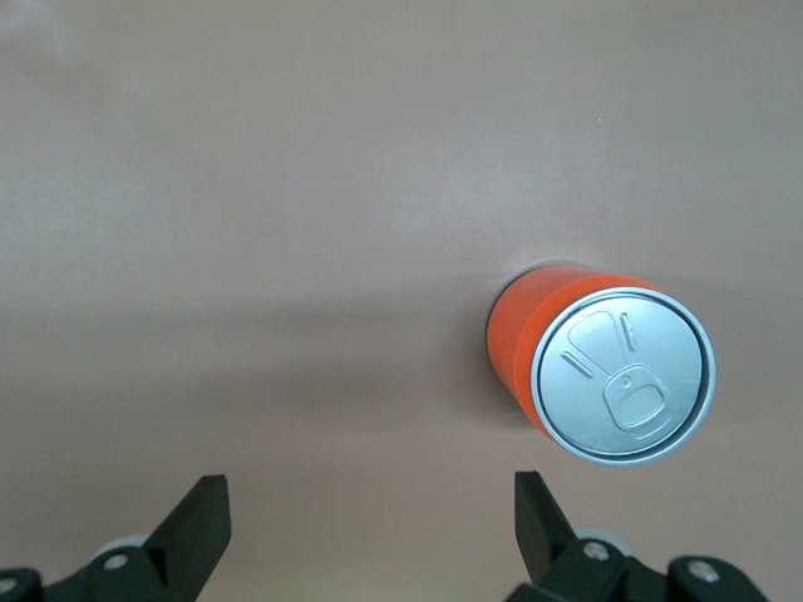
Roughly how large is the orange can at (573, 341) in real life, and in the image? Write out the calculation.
Actual size ~ 24.3 cm
Edge pixels: (502, 294), (698, 425)
Apparent size = sqrt((698 - 502)**2 + (425 - 294)**2) = 236 px
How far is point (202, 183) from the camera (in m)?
0.618
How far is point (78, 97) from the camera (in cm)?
60.9
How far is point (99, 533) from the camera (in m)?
0.682
